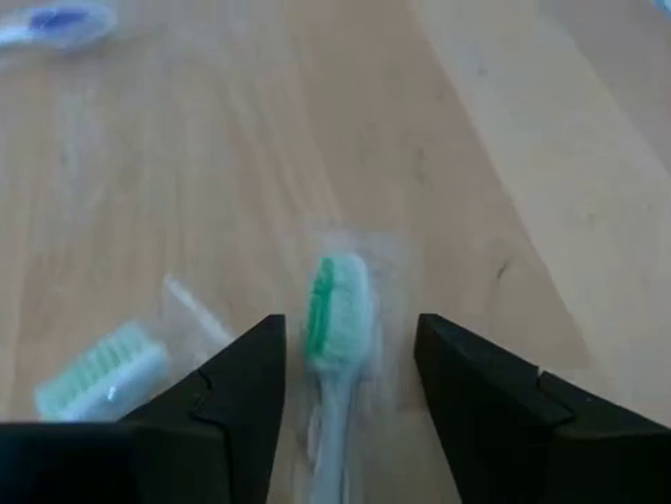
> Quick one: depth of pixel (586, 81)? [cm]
14.4 centimeters
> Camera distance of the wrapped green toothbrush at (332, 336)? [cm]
10.2 centimeters
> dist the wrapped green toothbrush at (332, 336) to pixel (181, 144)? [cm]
7.4 centimeters
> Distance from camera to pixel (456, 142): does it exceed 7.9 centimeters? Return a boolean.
true
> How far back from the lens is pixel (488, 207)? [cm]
12.3 centimeters
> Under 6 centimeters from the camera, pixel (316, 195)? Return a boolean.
false
